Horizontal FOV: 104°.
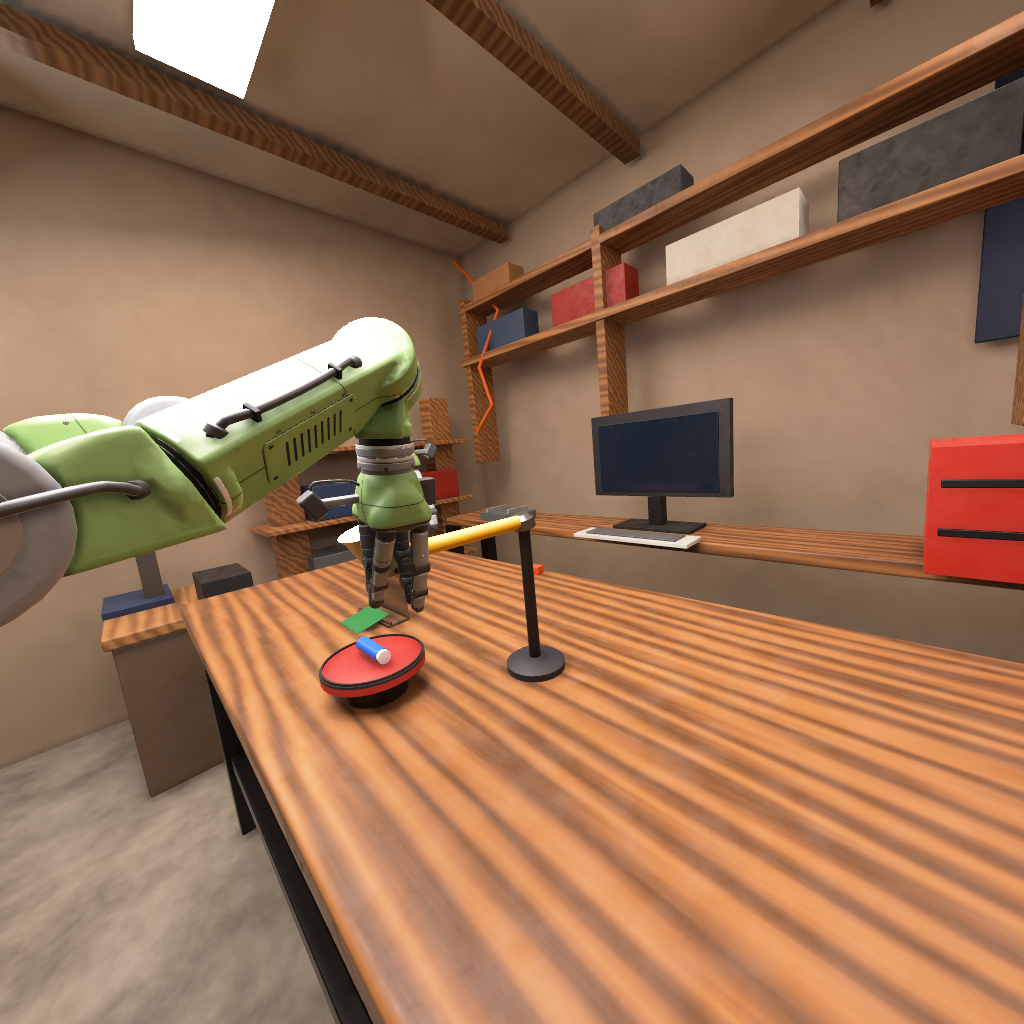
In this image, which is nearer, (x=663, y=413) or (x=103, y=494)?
(x=103, y=494)

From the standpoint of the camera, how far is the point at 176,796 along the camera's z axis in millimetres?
1619

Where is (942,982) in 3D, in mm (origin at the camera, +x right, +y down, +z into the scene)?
(310, 339, 287)

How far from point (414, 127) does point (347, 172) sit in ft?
1.459

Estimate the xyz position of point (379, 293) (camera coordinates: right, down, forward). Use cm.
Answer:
(-101.9, -168.0, 306.9)

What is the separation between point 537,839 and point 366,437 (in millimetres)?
453

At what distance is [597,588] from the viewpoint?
1126 millimetres

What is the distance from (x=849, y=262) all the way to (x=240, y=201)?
131.22 inches

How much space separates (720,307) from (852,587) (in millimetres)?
1622

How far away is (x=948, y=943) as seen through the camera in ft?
1.011

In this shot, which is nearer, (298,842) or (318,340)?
(298,842)

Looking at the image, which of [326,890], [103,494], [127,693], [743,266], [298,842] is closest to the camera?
[103,494]

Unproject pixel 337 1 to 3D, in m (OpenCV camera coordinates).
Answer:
(-0.665, -1.945, 1.521)

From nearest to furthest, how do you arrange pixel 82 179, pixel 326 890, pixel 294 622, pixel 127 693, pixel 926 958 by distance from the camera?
1. pixel 926 958
2. pixel 326 890
3. pixel 294 622
4. pixel 127 693
5. pixel 82 179

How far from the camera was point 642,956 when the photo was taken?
0.318 metres

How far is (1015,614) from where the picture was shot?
1.643 meters

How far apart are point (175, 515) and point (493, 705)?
21.47 inches

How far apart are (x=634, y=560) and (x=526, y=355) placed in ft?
5.636

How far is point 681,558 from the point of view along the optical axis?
2610 mm

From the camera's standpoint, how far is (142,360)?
2.159m

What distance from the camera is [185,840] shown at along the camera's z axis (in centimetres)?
141.7

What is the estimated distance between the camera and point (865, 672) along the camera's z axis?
2.115ft

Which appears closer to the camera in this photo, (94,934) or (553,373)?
(94,934)
